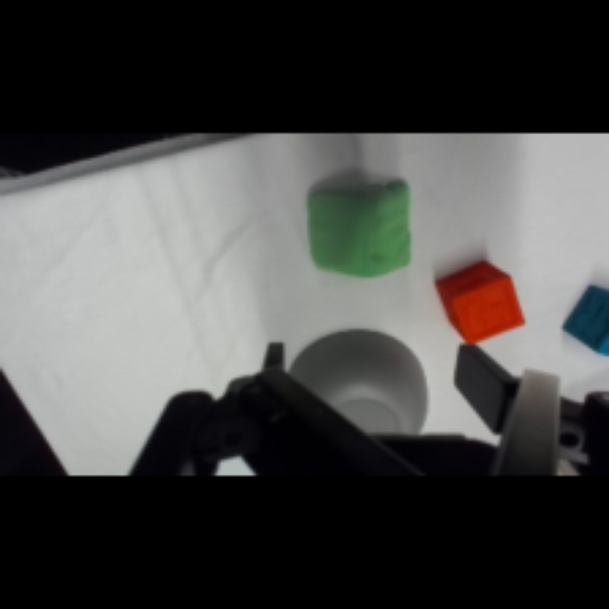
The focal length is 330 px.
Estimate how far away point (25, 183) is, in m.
0.338
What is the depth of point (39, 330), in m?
0.391
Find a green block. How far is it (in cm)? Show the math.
Location: (360, 229)
Edge pixels: (311, 229), (409, 229)
Size in the image = 409 - 311 = 98 px
Actual size ≈ 9.5 cm
Distance from the camera = focal length × actual size / size in the image = 330 × 9.5 / 98 = 32.0 cm
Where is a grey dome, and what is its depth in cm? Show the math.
Location: (357, 384)
Edge pixels: (319, 337), (422, 417)
Size in the image = √((422 - 319)² + (417 - 337)²) = 130 px
Actual size ≈ 14.2 cm
Distance from the camera = focal length × actual size / size in the image = 330 × 14.2 / 130 = 36.0 cm
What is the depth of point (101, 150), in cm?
33.4
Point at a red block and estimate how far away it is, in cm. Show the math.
Location: (479, 303)
Edge pixels: (466, 266), (495, 334)
Size in the image = √((495 - 466)² + (334 - 266)²) = 74 px
Actual size ≈ 7.4 cm
Distance from the camera = focal length × actual size / size in the image = 330 × 7.4 / 74 = 33.0 cm
